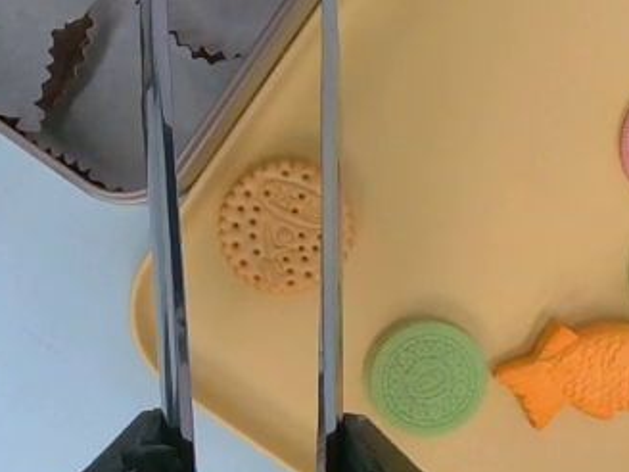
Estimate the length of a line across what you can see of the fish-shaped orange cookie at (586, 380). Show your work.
Real size: about 3.3 cm
Edges: (578, 328), (592, 415)
Size in the image = sqrt((592 - 578)^2 + (415 - 328)^2) = 88 px
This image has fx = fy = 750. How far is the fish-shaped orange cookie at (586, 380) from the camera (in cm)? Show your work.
Depth = focal length * real size / size in the image = 750 * 3.3 / 88 = 28.1 cm
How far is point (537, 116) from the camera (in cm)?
26.9
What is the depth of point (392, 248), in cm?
27.8
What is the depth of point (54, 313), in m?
0.29
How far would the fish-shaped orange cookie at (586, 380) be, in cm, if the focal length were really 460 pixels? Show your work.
Depth = focal length * real size / size in the image = 460 * 3.3 / 88 = 17.2 cm
